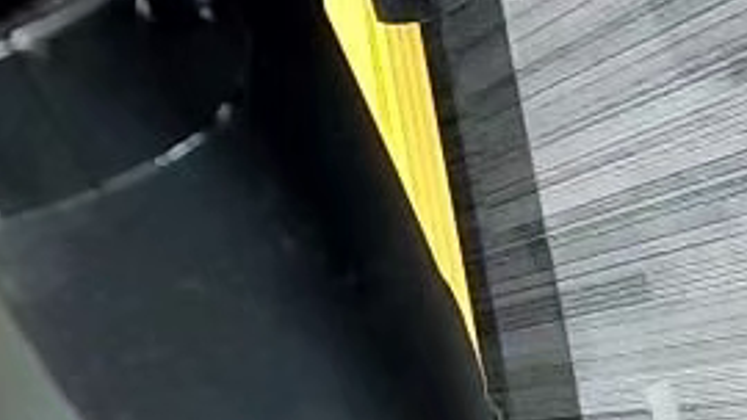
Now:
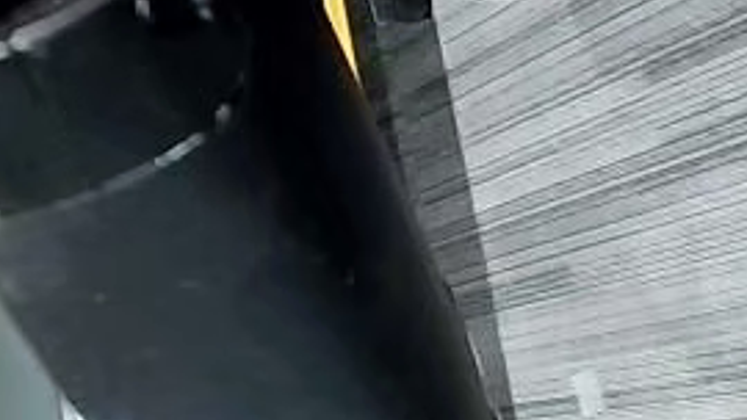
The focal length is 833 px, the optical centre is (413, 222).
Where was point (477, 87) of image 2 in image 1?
[547, 87]
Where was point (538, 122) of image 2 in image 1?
[612, 123]
